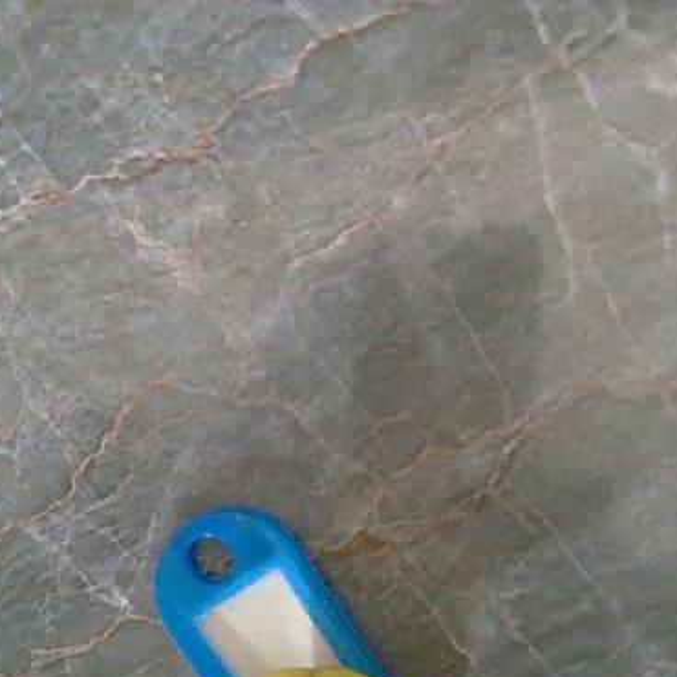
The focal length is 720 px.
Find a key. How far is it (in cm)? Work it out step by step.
Position in the image: (242, 590)
Endpoints: (190, 667), (323, 578)
Size in the image = sqrt((323 - 190)**2 + (667 - 578)**2) = 160 px
Real size ~ 2.2 cm
Depth = focal length * real size / size in the image = 720 * 2.2 / 160 = 9.9 cm
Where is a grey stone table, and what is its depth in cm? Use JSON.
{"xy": [602, 275], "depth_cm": 8.5}
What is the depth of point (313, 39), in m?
0.09
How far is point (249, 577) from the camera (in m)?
0.09
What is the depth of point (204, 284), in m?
0.09
